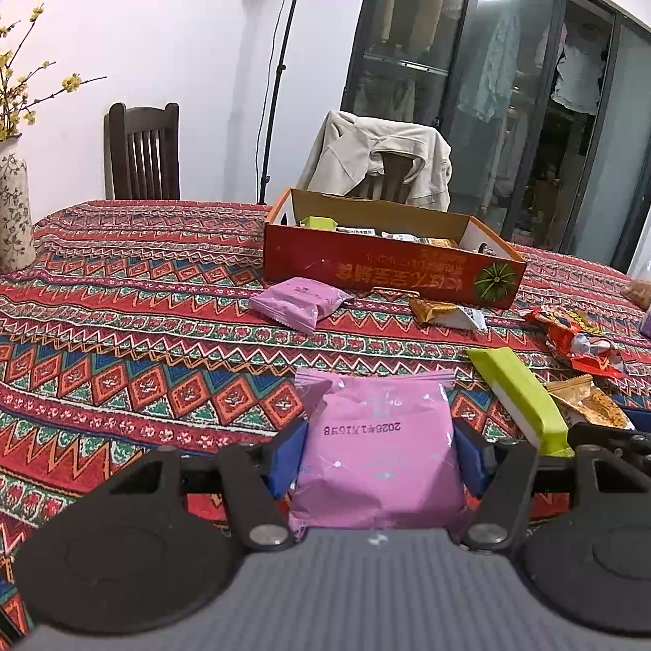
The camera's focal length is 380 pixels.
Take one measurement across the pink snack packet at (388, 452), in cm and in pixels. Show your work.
True span ≈ 5.4 cm
Edge pixels: (303, 452), (455, 452)
Apparent span = 455 − 303 = 152 px
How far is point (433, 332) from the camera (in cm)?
38.6
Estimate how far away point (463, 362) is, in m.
0.35
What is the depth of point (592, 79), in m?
2.13
